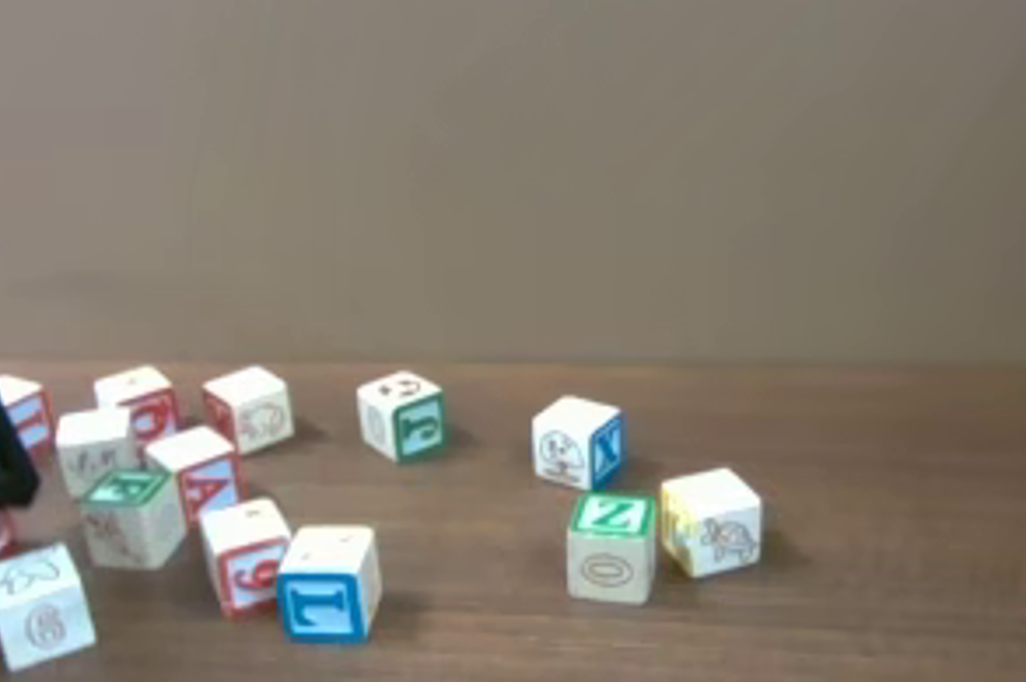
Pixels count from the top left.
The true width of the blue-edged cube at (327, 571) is 1.4 inches.
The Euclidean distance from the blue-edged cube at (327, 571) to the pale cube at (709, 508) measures 5.8 inches.
